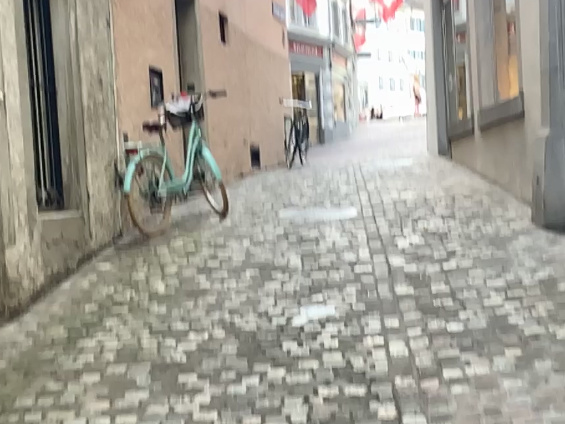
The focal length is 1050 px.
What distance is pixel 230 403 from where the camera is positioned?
160 inches

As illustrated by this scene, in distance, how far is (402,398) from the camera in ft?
13.0

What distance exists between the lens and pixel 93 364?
473 centimetres

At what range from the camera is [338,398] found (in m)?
4.03
